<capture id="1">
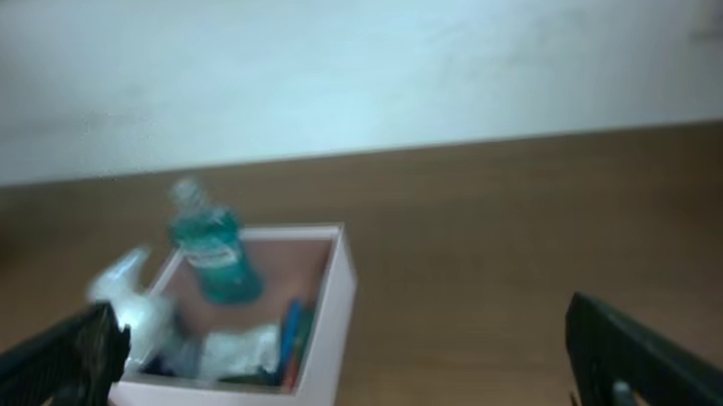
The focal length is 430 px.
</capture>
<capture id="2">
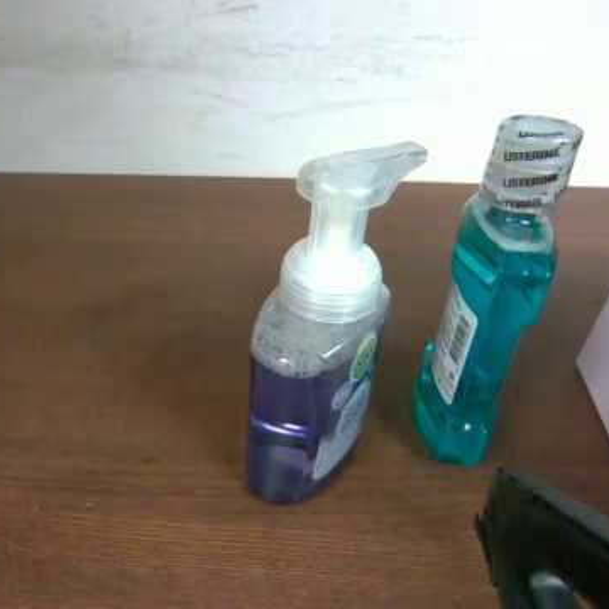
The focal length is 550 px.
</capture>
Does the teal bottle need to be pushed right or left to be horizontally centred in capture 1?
Right
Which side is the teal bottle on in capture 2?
Right
